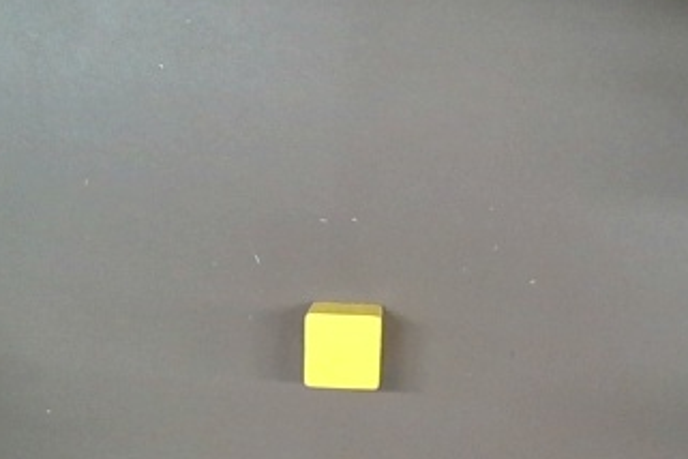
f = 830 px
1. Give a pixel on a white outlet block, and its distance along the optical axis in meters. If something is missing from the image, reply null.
null
